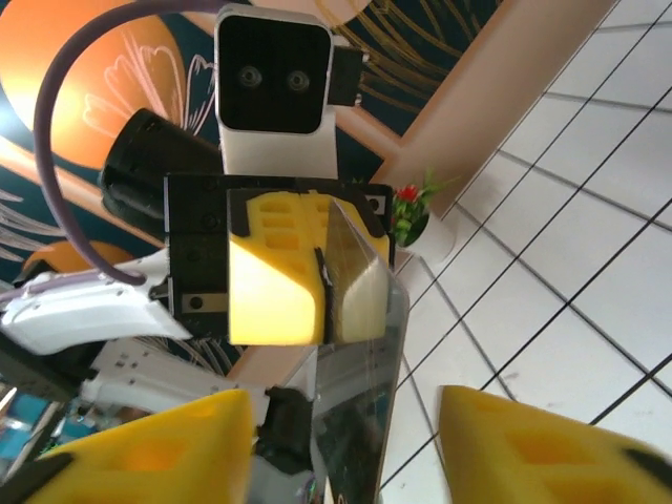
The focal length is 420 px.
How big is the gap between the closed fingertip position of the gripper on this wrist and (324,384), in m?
0.020

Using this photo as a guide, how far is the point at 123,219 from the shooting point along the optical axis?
260mm

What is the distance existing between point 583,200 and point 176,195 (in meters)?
0.430

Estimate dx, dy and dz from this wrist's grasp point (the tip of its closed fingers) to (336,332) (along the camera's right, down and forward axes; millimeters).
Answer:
(-2, -16, 10)

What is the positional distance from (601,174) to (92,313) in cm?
50.9

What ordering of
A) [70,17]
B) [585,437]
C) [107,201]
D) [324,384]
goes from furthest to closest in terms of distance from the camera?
[70,17] > [107,201] > [324,384] > [585,437]

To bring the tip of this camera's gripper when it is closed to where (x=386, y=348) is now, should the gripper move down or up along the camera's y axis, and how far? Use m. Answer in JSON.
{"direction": "up", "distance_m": 0.018}

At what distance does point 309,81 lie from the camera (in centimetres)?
16.0

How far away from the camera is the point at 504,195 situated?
1.843 feet

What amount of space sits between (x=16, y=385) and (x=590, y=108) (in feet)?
2.309

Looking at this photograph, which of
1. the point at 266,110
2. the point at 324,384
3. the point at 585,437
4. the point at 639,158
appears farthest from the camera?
the point at 639,158

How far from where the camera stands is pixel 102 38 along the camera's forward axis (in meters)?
0.586

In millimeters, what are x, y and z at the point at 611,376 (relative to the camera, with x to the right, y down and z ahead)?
(219, 95, 325)

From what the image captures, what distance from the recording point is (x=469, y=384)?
1.463 ft

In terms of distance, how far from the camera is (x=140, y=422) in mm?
73

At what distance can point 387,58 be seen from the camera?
0.636m

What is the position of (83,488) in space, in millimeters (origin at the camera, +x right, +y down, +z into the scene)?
(-35, 32, 57)

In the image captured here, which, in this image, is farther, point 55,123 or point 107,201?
point 55,123

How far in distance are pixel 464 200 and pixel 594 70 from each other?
23.2 cm

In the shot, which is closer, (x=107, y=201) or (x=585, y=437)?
(x=585, y=437)

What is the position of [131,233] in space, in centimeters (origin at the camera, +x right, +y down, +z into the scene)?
(-35.6, -4.0, 72.0)

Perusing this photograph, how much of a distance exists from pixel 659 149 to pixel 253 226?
0.436m

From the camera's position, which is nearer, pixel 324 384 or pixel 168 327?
pixel 324 384

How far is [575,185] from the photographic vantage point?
18.13 inches

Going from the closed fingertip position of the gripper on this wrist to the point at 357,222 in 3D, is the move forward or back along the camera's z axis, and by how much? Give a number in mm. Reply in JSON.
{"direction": "forward", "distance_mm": 49}

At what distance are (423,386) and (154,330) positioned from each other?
1.064 ft

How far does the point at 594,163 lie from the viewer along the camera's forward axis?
0.452m
